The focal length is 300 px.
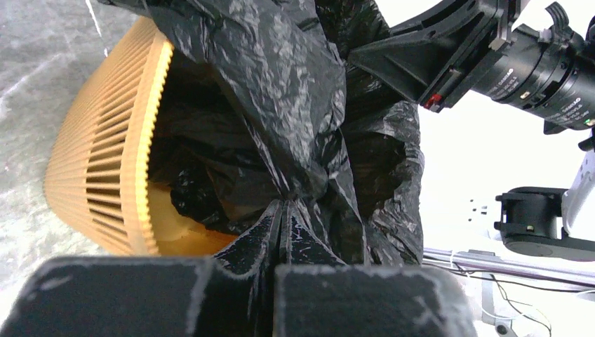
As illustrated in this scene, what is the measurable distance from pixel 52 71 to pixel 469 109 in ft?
2.540

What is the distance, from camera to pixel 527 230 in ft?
1.405

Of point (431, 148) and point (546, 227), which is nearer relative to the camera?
point (546, 227)

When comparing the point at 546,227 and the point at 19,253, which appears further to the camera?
the point at 546,227

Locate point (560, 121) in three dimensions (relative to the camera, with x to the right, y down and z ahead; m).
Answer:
(0.217, -0.040, 0.246)

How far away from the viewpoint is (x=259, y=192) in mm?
190

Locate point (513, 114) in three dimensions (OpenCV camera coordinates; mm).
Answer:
(478, -123, 661)

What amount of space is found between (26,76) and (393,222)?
38.6cm

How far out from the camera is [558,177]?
64.6 centimetres

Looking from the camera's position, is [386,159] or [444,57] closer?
[444,57]

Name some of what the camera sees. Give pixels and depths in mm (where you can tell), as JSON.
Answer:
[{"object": "bag", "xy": [281, 105], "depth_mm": 115}, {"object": "slatted bin wall", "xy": [105, 161]}]

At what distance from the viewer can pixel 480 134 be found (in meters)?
0.711

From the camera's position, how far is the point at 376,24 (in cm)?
24.9

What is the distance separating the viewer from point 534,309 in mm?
750

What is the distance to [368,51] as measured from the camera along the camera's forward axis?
26.5 centimetres

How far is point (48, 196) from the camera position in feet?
0.962

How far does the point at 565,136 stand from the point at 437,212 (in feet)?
1.143

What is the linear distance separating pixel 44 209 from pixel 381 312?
0.394m
